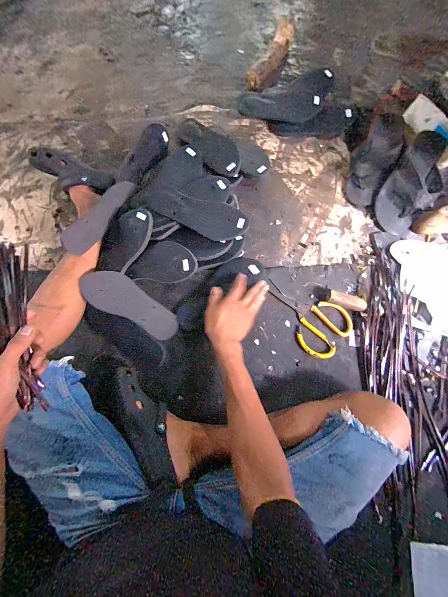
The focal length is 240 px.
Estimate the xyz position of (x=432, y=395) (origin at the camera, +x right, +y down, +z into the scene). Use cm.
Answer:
(46.4, 21.6, 53.6)

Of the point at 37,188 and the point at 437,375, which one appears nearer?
the point at 437,375

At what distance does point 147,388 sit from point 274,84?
0.97m

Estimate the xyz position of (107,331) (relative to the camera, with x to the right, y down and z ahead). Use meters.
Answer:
(-0.261, 0.074, 0.539)

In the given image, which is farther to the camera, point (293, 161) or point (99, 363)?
point (293, 161)

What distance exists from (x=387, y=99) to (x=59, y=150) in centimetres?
97.9

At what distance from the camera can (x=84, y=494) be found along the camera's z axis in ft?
1.28

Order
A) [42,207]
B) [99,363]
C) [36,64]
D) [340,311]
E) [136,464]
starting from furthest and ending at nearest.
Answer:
1. [36,64]
2. [42,207]
3. [340,311]
4. [99,363]
5. [136,464]

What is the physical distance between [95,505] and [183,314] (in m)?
0.37

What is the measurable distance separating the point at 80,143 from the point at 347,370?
98.7 centimetres

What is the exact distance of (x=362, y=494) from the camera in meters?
0.39

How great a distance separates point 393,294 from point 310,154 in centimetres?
45.8

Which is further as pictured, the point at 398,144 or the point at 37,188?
the point at 37,188

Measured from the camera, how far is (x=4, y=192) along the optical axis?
27.10 inches

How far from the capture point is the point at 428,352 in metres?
0.56

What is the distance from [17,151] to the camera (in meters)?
0.72

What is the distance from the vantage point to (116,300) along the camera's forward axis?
22.40 inches

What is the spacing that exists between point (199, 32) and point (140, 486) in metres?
1.32

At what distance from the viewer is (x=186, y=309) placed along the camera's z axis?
58.2 cm

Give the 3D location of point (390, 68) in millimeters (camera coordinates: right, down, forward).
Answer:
(527, -727, 759)

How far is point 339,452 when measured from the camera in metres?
0.41

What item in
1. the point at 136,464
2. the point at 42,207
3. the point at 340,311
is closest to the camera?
the point at 136,464

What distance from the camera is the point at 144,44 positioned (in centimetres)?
85.0
